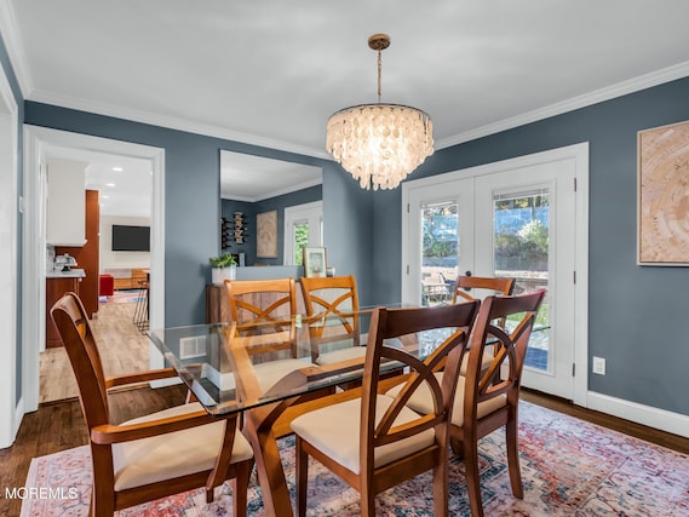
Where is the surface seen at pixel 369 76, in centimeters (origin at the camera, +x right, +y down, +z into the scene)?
(17, -122, 257)

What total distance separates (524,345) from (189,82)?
8.72 feet

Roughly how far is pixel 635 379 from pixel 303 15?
123 inches

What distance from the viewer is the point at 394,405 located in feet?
4.06

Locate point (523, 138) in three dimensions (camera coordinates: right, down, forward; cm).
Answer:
(154, -103, 331)

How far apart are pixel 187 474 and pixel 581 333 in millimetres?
2893

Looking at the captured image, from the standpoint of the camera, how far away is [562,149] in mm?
3038

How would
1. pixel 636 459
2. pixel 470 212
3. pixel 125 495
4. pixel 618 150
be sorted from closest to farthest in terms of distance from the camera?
pixel 125 495, pixel 636 459, pixel 618 150, pixel 470 212

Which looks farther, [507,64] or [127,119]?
[127,119]

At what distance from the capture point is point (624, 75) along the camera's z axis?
2570 mm

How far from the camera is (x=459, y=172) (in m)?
3.79

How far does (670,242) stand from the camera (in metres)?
2.48

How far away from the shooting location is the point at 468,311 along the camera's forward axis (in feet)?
4.19

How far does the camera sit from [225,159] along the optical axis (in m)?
3.71

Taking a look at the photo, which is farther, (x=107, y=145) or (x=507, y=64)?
(x=107, y=145)

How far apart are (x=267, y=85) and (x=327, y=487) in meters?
2.52

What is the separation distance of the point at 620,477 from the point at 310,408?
64.4 inches

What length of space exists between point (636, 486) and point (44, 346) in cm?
573

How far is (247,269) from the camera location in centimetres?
383

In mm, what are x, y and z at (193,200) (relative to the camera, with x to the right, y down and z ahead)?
(-1379, -529, 3491)

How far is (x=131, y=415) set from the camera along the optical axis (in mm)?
2794

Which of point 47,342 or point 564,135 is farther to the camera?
point 47,342

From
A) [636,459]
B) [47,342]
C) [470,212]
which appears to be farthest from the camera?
[47,342]
